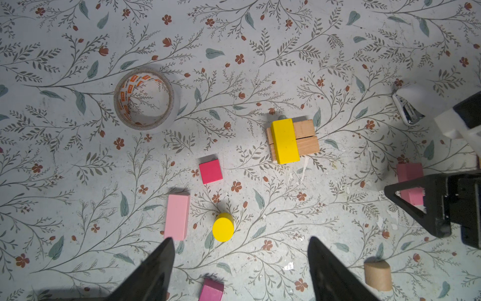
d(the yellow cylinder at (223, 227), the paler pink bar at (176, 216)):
7 centimetres
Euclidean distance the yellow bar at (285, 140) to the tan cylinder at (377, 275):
23 centimetres
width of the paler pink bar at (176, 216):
3 centimetres
